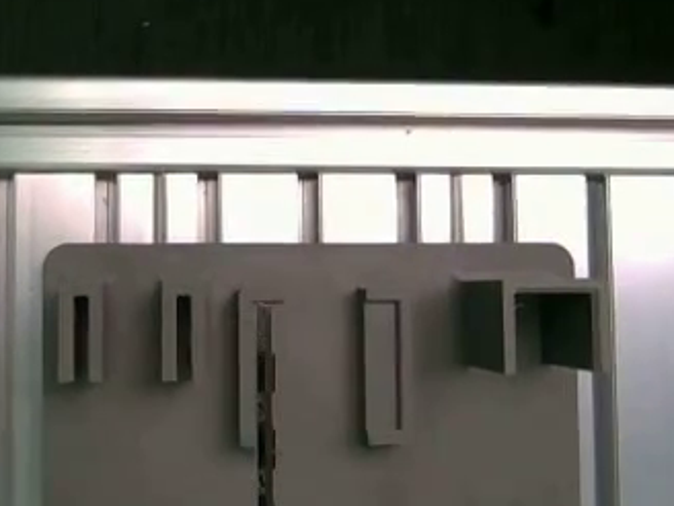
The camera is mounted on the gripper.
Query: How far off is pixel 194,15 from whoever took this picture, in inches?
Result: 43.0 in
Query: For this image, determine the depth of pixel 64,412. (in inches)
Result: 11.5 in
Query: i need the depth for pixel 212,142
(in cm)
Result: 31.4 cm
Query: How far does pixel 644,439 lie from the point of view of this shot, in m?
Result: 0.347 m
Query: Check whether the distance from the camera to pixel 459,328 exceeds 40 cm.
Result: nope
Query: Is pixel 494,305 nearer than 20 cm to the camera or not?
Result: nope
